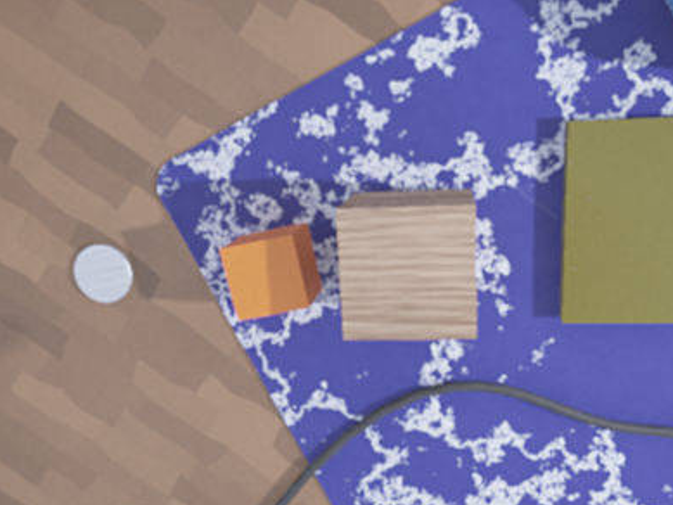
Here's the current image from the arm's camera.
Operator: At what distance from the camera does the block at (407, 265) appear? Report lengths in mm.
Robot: 183
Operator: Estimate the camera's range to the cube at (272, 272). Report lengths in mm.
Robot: 204
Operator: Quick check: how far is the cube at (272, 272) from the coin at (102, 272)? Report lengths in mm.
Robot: 68
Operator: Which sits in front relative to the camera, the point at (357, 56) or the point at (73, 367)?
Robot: point at (357, 56)
